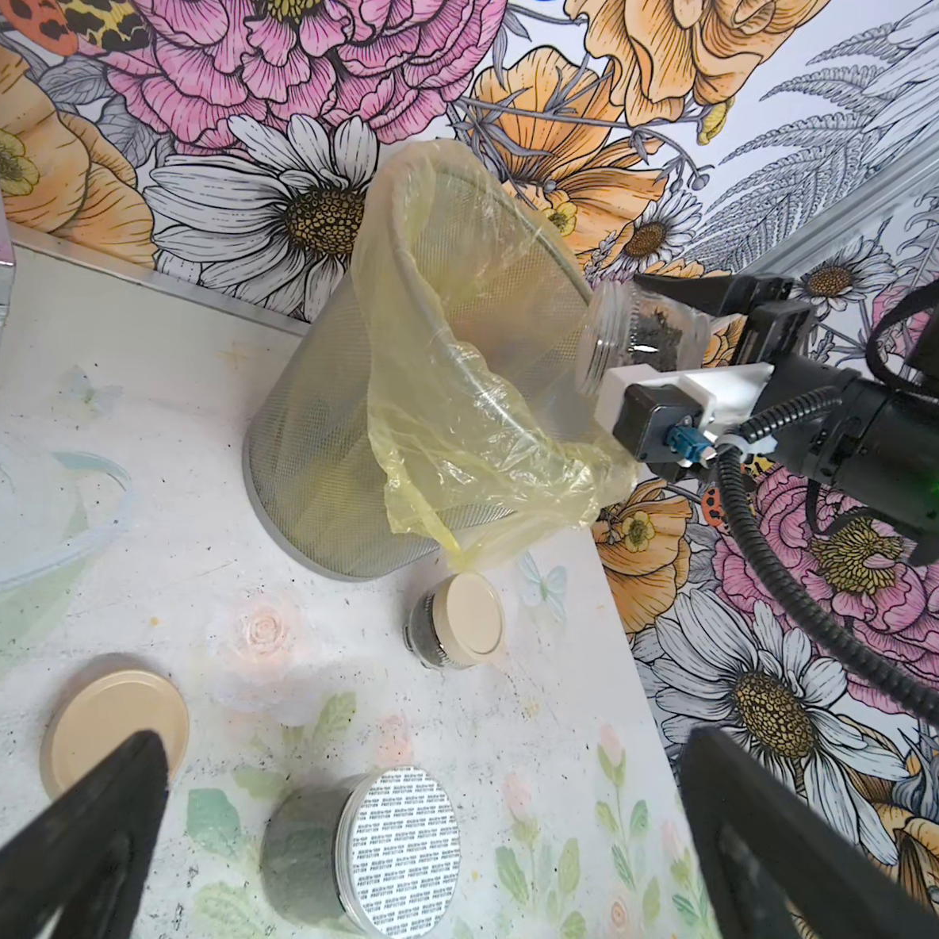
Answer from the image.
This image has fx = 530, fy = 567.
Prompt: Which gripper-frame move puts the fingers right at the foil-topped jar at (x=370, y=856)? Use a full sentence.
Response: To touch the foil-topped jar at (x=370, y=856), the robot must shift its gripper 3.5 centimetres left, 23.9 centimetres down and 11.5 centimetres forward.

Prompt: Say the depth of the bin at (x=348, y=430). Use a full sentence.
Response: Along the camera's viewing axis, the bin at (x=348, y=430) is 38.6 centimetres out.

Prompt: The gripper must shift which way to line up with the bin at (x=348, y=430), left or right? Use a full sentence.
Response: From the hand's current position, the bin at (x=348, y=430) is to the left.

Prompt: Is the open jar at (x=624, y=349) less than 60 centimetres away from the gripper tips or not?
Response: yes

